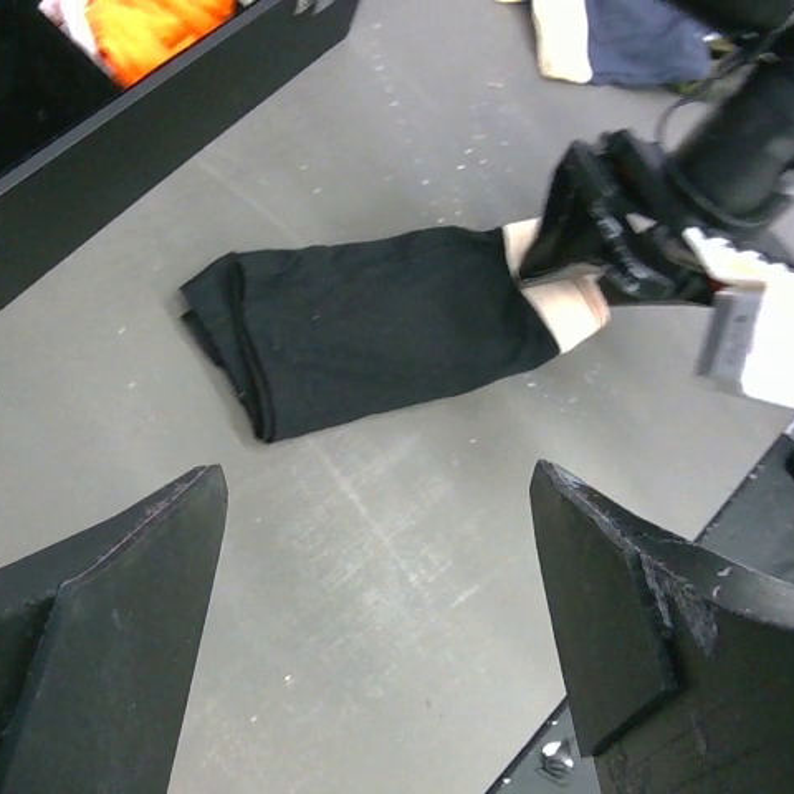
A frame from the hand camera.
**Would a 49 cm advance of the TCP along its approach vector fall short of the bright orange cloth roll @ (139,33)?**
no

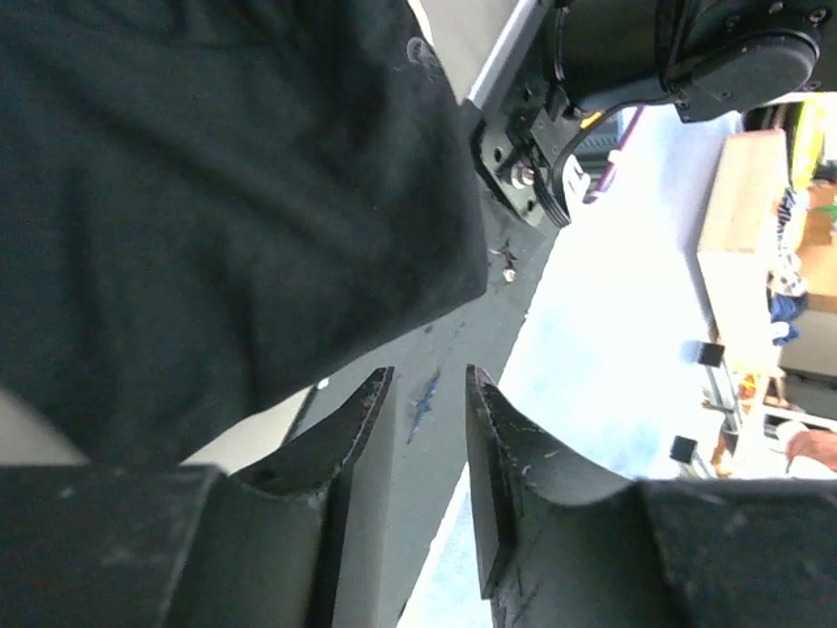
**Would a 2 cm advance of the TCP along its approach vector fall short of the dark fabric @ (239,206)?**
yes

